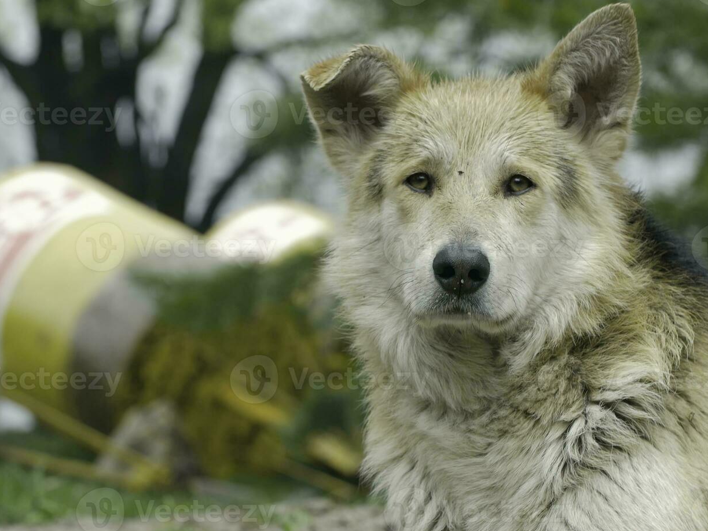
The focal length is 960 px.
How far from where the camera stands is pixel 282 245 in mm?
13632

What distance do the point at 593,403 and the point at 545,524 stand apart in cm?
53

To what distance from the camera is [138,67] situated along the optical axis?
23921mm

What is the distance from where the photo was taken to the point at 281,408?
10072mm

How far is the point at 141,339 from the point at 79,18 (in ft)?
43.3

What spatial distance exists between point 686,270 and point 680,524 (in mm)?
1220

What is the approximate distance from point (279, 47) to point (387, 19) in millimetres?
4887

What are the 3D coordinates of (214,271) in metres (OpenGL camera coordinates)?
(-1.45, -0.06, -9.95)

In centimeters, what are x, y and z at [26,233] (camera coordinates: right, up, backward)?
(-411, 41, -1210)

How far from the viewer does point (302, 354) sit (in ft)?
32.6

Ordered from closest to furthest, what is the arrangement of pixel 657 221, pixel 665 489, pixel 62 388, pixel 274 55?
pixel 665 489, pixel 657 221, pixel 62 388, pixel 274 55

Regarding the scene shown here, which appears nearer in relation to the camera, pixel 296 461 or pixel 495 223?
pixel 495 223

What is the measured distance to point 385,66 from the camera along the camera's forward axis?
4623mm

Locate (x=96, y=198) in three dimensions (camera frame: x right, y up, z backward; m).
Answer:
(-3.43, 0.89, -12.81)

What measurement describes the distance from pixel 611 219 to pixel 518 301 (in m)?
0.71

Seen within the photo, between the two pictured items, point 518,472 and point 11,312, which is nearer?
point 518,472

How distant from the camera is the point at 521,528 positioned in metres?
3.81

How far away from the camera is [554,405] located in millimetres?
3944

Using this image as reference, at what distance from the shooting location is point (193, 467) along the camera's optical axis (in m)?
10.5

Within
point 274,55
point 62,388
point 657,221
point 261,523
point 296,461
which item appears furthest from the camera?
point 274,55

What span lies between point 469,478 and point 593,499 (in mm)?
552

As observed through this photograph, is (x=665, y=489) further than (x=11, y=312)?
No

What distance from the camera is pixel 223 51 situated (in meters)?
23.7
